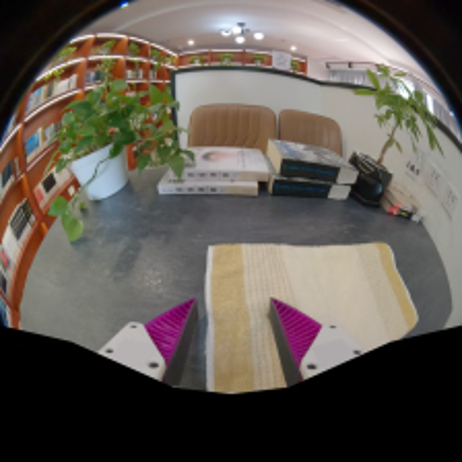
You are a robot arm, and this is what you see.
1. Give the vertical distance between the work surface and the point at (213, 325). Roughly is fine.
19 millimeters
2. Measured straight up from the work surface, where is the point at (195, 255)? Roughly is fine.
0 millimeters
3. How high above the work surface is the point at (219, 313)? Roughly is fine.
19 millimeters
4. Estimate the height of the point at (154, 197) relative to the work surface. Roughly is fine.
0 millimeters
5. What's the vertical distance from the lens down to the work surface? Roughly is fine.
208 millimeters
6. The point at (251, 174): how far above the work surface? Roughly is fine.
43 millimeters
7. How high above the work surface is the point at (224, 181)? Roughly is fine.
26 millimeters
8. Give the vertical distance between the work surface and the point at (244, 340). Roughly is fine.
18 millimeters
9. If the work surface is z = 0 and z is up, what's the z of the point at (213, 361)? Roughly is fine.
19 millimeters
